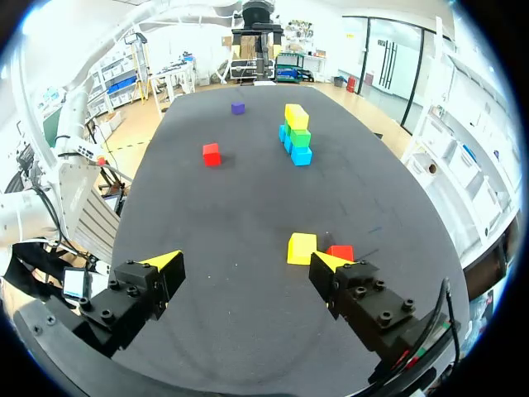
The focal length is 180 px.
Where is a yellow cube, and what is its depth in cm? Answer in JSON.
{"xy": [302, 244], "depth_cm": 19.3}
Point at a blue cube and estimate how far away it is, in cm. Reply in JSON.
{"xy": [302, 155], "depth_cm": 31.4}
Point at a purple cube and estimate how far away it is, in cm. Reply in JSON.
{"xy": [237, 107], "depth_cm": 47.2}
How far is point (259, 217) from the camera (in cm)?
25.3
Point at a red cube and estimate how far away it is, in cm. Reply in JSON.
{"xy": [210, 150], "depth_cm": 31.4}
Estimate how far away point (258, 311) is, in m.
0.167
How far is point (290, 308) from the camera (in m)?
0.169
